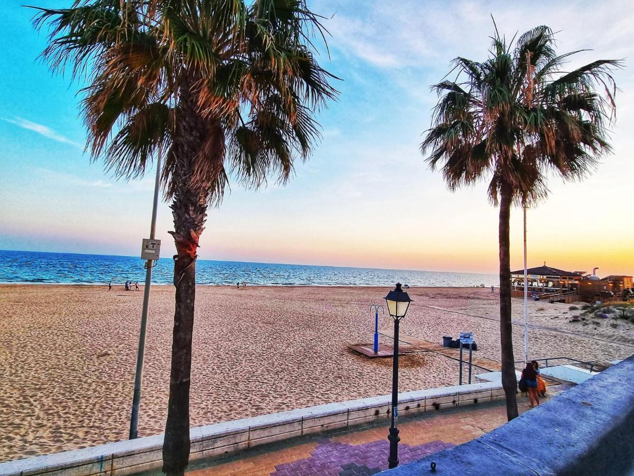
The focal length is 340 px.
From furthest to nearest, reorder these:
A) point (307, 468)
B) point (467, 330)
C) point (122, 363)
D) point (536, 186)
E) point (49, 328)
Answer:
point (467, 330), point (49, 328), point (122, 363), point (536, 186), point (307, 468)

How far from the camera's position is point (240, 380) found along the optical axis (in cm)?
954

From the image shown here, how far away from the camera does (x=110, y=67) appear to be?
3.60 meters

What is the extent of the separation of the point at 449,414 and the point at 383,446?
217 cm

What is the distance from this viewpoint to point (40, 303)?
23.1 meters

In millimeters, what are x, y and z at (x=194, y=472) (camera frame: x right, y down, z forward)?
(-1706, 3269, 4691)

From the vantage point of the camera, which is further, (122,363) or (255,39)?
(122,363)

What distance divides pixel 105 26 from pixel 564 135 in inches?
309

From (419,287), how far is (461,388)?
70.7m

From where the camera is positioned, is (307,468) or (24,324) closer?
(307,468)

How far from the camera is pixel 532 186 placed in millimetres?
7184

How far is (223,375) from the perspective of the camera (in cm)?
988

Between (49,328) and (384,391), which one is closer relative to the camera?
(384,391)

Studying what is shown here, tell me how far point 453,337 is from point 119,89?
708 inches

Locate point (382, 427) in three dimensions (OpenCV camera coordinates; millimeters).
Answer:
(1217, 3522, 6270)

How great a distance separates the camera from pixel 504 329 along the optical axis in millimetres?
7164

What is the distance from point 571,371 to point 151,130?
12.9 metres

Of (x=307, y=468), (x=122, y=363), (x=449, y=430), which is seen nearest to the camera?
(x=307, y=468)

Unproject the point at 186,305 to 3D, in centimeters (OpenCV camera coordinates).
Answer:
(-161, 83, 415)

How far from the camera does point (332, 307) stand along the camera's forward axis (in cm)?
2928

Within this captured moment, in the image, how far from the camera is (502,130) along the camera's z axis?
665cm

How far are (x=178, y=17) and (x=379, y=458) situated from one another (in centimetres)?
644

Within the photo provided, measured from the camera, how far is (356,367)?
36.6 ft
